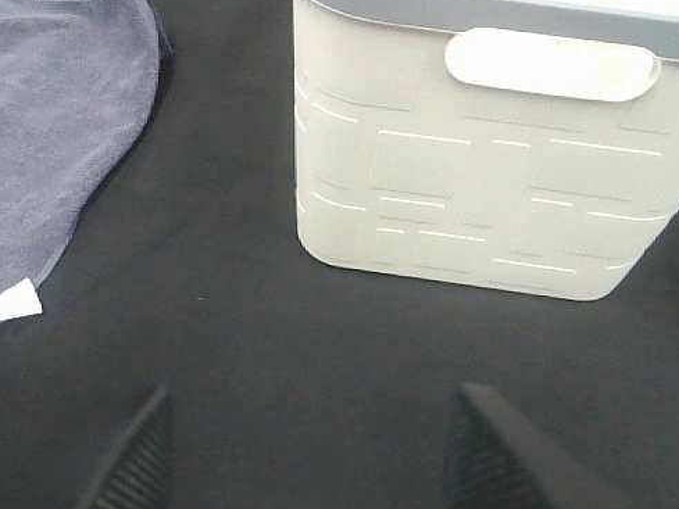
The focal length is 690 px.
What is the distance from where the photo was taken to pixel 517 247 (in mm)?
421

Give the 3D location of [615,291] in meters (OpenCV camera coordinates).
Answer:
(0.183, 0.025, 0.472)

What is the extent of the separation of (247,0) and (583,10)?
1.351ft

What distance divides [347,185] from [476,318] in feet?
0.416

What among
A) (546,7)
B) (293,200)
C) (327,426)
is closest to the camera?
(546,7)

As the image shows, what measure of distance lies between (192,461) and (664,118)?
11.25 inches

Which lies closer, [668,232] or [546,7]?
[546,7]

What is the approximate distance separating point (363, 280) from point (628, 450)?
0.590 ft

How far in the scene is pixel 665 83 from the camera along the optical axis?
1.042 feet

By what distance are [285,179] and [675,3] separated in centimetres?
27.3

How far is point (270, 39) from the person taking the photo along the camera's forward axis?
1.989ft

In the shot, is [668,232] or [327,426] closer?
[327,426]

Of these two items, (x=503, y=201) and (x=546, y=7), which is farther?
(x=503, y=201)

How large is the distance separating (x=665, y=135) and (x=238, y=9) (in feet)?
1.358

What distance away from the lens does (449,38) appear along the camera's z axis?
0.307m

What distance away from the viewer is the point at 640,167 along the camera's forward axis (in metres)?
0.361

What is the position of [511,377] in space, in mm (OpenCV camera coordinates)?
(102, 73, 418)

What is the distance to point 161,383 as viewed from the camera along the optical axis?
0.385m

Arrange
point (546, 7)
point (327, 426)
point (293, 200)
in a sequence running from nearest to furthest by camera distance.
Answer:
point (546, 7) → point (327, 426) → point (293, 200)

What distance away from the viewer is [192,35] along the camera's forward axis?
0.595m

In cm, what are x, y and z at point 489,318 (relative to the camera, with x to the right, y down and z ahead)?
(9.5, 4.0, 44.4)

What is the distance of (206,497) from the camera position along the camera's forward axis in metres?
0.349

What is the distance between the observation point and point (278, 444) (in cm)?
37.1
